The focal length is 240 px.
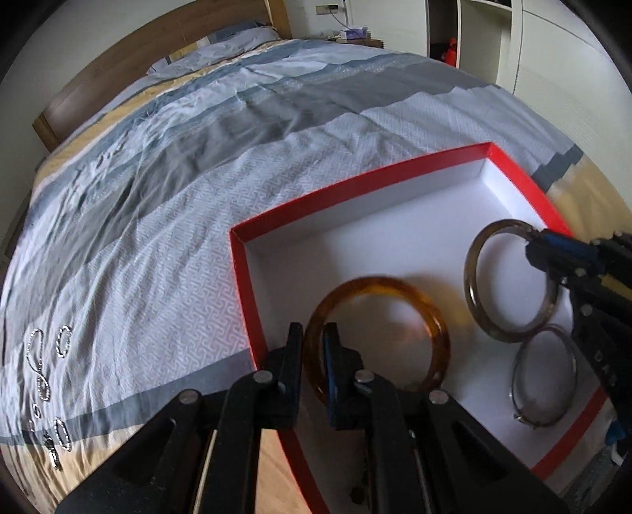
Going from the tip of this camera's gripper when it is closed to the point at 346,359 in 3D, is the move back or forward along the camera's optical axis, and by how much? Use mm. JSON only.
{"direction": "back", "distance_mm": 43}

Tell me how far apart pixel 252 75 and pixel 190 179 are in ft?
1.425

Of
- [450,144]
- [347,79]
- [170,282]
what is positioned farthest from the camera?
[347,79]

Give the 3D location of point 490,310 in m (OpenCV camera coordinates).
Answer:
(0.108, 0.027, 0.117)

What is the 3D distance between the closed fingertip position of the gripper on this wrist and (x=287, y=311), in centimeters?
1.8

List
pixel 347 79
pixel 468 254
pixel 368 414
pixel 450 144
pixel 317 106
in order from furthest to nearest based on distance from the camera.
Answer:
1. pixel 347 79
2. pixel 317 106
3. pixel 450 144
4. pixel 468 254
5. pixel 368 414

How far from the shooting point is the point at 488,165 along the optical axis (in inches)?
5.69

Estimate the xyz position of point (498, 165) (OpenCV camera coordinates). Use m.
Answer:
(0.143, -0.078, 0.135)

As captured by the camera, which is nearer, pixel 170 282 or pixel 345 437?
pixel 345 437

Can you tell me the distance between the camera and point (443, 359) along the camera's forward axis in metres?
0.104

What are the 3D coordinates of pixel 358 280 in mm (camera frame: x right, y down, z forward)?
(25, 8, 133)

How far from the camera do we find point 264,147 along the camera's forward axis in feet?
0.729

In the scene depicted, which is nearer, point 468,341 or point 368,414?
point 368,414

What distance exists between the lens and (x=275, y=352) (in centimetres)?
9.5

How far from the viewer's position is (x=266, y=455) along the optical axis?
0.328 feet

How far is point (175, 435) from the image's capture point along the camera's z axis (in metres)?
0.044

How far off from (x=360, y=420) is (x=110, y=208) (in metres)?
0.383

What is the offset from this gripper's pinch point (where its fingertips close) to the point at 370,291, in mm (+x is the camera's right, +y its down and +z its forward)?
(32, -21, 1)

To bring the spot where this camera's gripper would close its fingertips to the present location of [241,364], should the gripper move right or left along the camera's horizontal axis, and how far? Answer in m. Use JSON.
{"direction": "left", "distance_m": 0.041}

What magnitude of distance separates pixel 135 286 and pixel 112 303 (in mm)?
37

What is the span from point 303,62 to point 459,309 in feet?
2.048

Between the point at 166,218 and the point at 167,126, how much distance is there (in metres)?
0.332

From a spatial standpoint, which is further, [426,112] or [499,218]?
[426,112]

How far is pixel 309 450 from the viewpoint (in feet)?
0.321

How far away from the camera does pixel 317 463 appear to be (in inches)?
3.69

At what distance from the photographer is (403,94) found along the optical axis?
251mm

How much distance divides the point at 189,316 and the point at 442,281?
0.545ft
